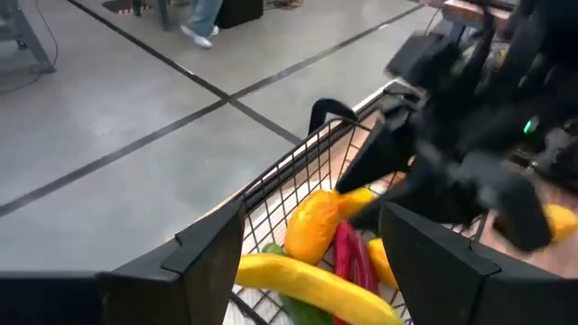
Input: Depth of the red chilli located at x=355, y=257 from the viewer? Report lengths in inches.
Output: Estimated at 14.6in.
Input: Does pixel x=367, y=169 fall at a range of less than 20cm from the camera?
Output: no
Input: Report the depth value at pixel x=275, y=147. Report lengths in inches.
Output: 72.2in.
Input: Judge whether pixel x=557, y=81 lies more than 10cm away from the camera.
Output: yes
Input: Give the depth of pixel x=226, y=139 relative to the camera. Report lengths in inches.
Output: It's roughly 73.7in from the lens.
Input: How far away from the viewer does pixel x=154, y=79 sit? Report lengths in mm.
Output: 2341mm.
